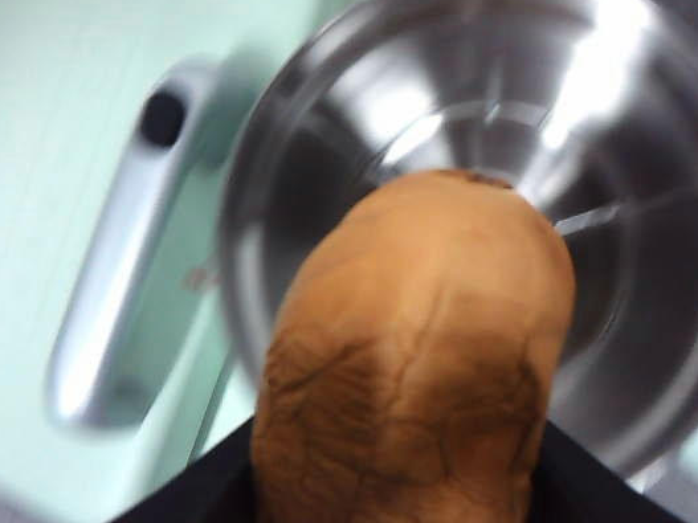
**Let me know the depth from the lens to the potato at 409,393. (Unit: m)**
Around 0.082 metres

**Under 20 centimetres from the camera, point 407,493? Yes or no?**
Yes

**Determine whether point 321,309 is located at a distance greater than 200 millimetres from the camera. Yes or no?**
No

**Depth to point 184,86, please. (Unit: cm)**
Around 20.4 centimetres

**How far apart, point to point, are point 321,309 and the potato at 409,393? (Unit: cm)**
Around 1.8 centimetres

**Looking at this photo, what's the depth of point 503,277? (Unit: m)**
Around 0.085 metres

